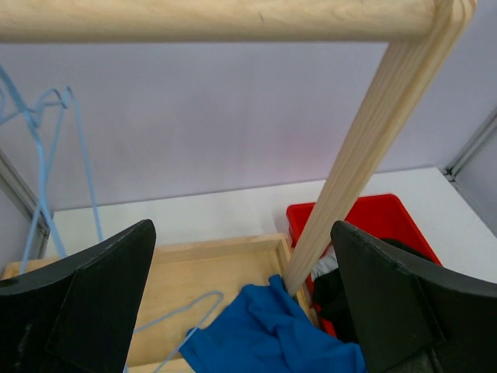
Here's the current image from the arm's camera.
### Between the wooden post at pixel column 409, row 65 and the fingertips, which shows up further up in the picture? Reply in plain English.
In the picture, the wooden post at pixel column 409, row 65 appears further up.

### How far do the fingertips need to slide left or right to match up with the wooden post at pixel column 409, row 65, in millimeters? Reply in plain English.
From here, 119 millimetres to the right.

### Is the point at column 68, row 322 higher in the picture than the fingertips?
No.

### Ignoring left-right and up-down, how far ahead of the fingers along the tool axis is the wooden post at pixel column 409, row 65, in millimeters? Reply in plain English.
131 millimetres along the approach axis.

